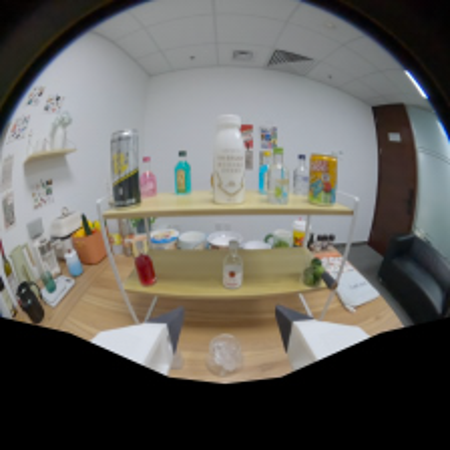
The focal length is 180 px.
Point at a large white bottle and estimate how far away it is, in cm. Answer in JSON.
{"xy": [230, 159], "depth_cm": 25.6}
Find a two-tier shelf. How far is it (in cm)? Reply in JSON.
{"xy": [230, 209], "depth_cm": 26.5}
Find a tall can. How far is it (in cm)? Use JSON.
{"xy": [125, 167], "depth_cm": 25.4}
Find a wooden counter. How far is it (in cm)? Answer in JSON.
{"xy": [105, 302], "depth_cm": 45.3}
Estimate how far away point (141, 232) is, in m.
1.464
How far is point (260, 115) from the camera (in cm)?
177.2
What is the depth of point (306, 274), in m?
0.333
